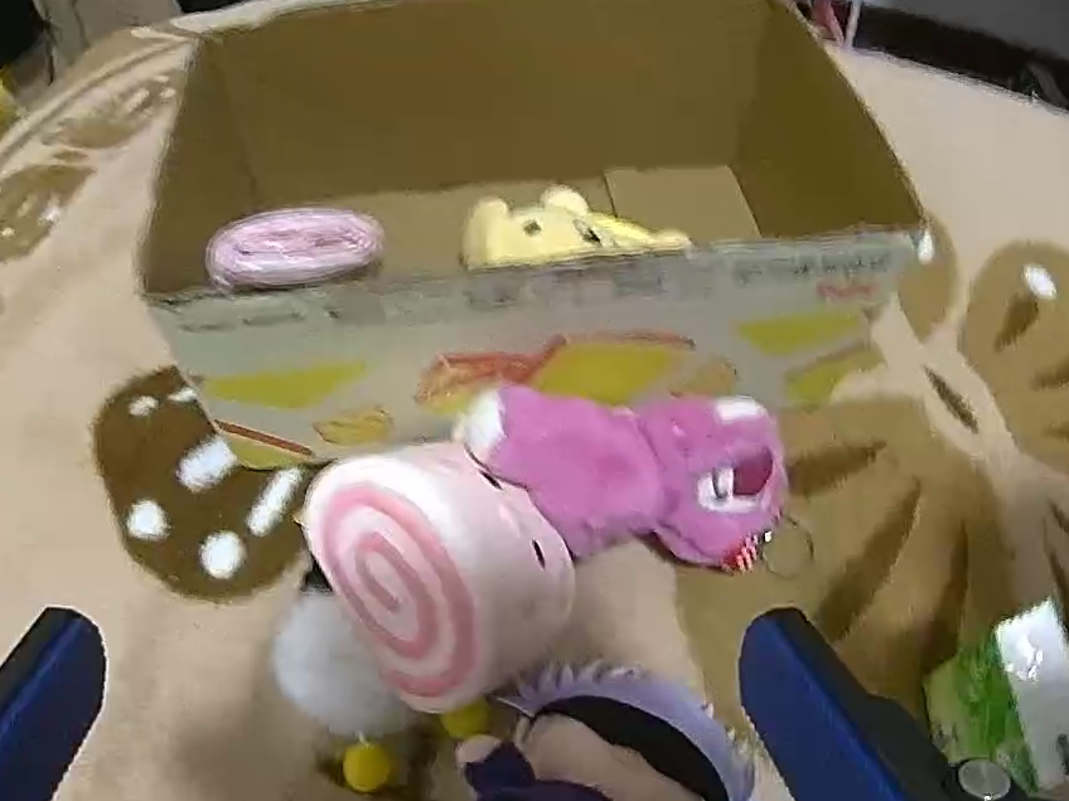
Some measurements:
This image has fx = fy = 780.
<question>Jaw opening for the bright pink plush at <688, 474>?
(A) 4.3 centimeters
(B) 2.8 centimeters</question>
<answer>A</answer>
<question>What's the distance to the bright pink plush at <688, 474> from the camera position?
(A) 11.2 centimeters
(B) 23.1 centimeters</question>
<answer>B</answer>
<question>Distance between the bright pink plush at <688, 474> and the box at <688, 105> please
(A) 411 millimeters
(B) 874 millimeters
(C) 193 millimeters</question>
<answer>C</answer>
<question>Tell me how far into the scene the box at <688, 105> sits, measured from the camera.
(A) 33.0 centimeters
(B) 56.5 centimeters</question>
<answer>A</answer>
